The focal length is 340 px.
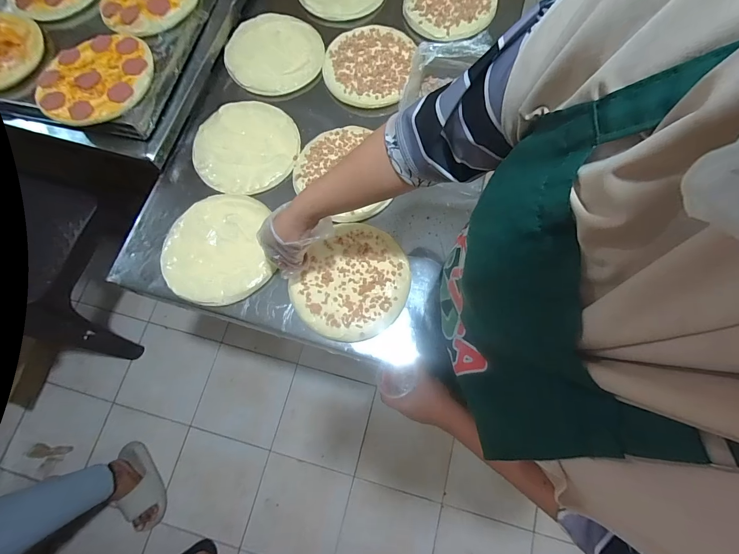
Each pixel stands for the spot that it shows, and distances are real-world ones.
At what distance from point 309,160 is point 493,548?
4.168 feet

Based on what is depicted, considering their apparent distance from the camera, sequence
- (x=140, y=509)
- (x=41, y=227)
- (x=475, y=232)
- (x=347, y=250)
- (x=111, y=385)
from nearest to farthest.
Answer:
(x=475, y=232) < (x=347, y=250) < (x=41, y=227) < (x=140, y=509) < (x=111, y=385)

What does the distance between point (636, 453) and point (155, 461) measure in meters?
1.402

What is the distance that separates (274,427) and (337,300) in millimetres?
853

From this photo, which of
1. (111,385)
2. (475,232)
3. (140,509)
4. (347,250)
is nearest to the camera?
(475,232)

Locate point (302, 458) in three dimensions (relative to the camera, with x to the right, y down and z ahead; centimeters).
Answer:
(-23.0, 62.0, 115.3)

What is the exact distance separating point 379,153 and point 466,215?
314 millimetres

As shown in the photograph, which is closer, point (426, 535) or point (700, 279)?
point (700, 279)

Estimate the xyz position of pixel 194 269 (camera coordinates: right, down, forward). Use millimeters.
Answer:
(-296, -12, 571)

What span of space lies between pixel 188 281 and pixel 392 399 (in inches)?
15.17

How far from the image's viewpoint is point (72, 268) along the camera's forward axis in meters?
0.968

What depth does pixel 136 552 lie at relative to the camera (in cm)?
111.0

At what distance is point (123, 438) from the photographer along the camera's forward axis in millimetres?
1165

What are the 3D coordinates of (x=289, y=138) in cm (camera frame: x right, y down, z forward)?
(-15.6, -27.1, 66.0)

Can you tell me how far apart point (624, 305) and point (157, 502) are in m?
1.429

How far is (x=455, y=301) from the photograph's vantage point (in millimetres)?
332

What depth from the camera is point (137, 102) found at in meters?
0.591

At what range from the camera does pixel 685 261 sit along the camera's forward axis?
0.158 metres

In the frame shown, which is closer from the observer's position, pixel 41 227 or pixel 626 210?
pixel 626 210

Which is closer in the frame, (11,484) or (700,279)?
(700,279)

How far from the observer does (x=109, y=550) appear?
1105 millimetres

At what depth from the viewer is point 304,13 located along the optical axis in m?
0.751

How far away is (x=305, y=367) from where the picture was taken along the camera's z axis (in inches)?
49.02
